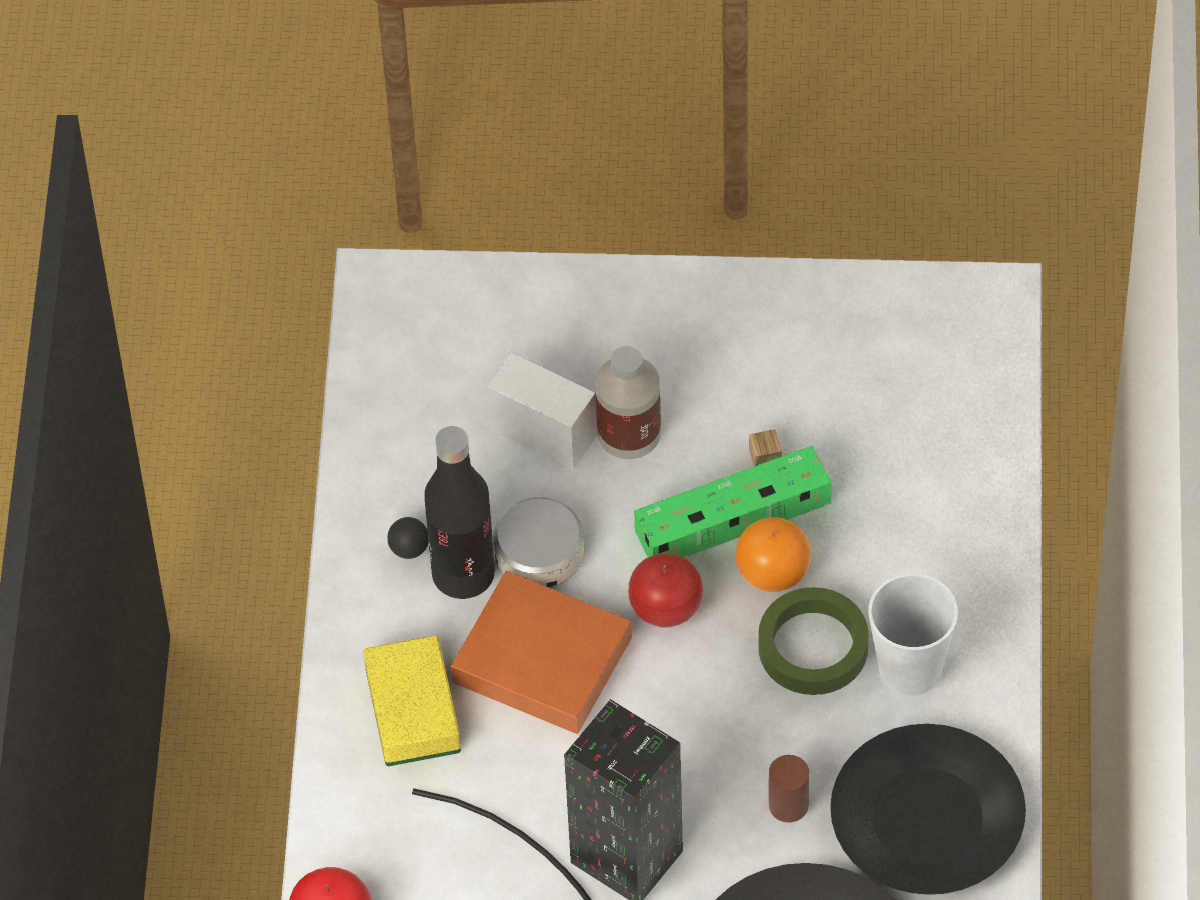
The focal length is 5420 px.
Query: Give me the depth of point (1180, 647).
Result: 4.42 meters.
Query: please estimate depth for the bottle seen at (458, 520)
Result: 5.01 meters.
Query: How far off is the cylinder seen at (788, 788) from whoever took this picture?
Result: 4.94 meters.
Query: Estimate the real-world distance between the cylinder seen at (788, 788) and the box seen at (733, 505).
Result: 0.32 meters.
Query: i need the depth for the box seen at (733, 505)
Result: 5.13 meters.
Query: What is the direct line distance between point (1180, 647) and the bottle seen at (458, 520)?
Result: 0.85 meters.
